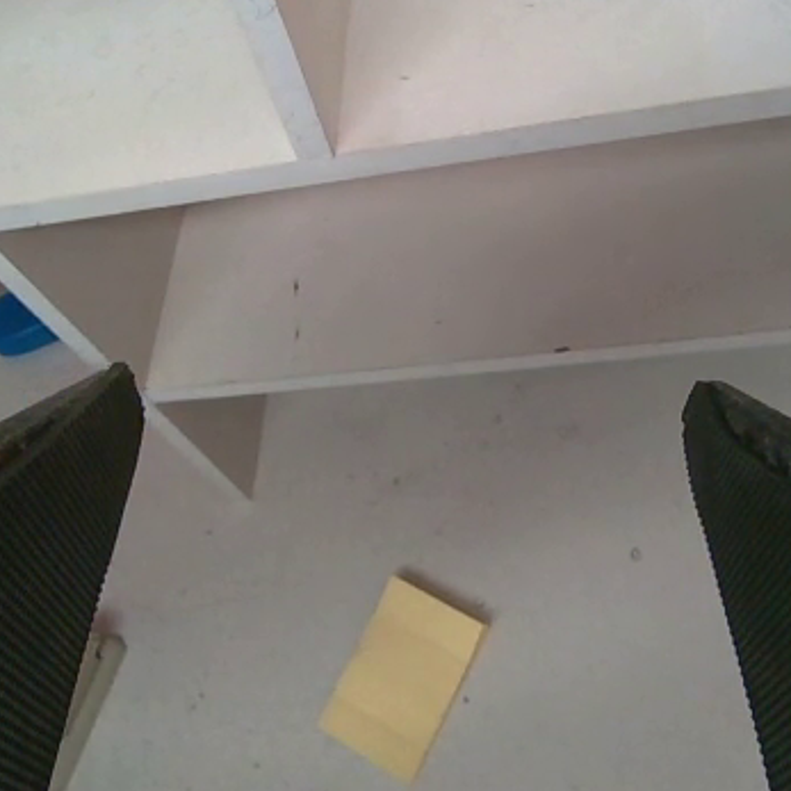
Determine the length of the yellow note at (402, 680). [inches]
2.9 inches

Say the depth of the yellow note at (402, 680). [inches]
16.4 inches

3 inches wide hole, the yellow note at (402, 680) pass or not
Yes

